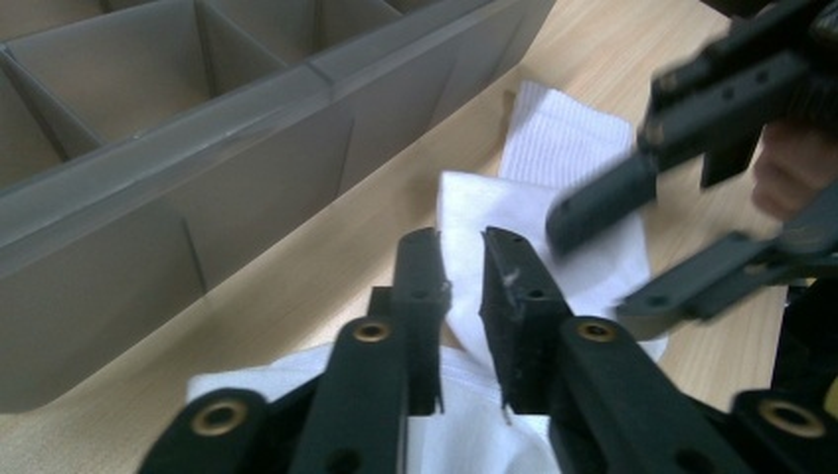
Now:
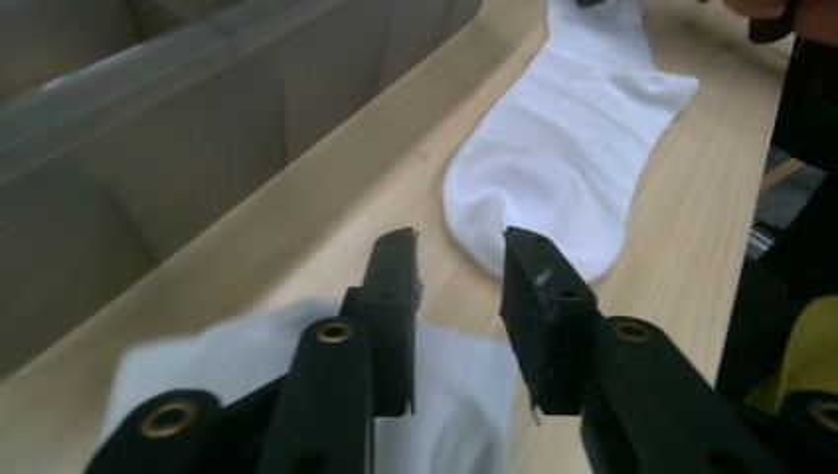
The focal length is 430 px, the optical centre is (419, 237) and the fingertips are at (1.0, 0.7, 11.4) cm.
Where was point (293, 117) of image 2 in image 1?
[353, 154]
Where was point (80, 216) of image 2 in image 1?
[154, 247]
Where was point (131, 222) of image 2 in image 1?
[195, 252]
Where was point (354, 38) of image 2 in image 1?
[421, 80]
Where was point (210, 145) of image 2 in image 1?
[278, 180]
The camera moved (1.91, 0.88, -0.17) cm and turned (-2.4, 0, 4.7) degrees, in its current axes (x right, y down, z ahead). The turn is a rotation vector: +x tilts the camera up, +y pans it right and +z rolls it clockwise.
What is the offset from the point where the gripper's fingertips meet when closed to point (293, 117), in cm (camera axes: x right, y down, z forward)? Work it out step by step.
Same point in image 1: (353, 154)
Lens distortion: small
Without the rotation = (353, 154) rotated by (2.4, 0, -4.7) degrees = (345, 141)
Parallax in x = 345 - 293 = 52 px
Pixels from centre = 345 - 419 = -74 px
Depth = (focal length · move right - pixels from centre · move ahead) / parallax = (430 · 1.91 - (-74) · (-0.17)) / 52 = (821.3 - 12.58) / 52 = 808.72 / 52 = 15.6 cm
Right of the camera = (x - centre x) · depth / focal length = (293 - 419) · 15.6 / 430 = -4.6 cm
Down from the camera = (y - centre y) · depth / focal length = (117 - 237) · 15.6 / 430 = -4.4 cm
Offset = (right, down, depth) - fingertips = (-4.6, -4.4, 15.6) - (1.0, 0.7, 11.4) = (-5.6, -5.1, 4.2) cm
Would the fingertips close on that exact spot? no
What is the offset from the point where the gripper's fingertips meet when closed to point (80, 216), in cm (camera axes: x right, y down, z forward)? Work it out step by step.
Same point in image 1: (154, 247)
Lens distortion: small
Without the rotation = (154, 247) rotated by (2.4, 0, -4.7) degrees = (155, 251)
Parallax in x = 155 - 80 = 75 px
Pixels from centre = 155 - 419 = -264 px
Depth = (focal length · move right - pixels from centre · move ahead) / parallax = (430 · 1.91 - (-264) · (-0.17)) / 75 = (821.3 - 44.88) / 75 = 776.42 / 75 = 10.4 cm
Right of the camera = (x - centre x) · depth / focal length = (80 - 419) · 10.4 / 430 = -8.2 cm
Down from the camera = (y - centre y) · depth / focal length = (216 - 237) · 10.4 / 430 = -0.5 cm
Offset = (right, down, depth) - fingertips = (-8.2, -0.5, 10.4) - (1.0, 0.7, 11.4) = (-9.2, -1.2, -1.0) cm
Would the fingertips close on that exact spot? no
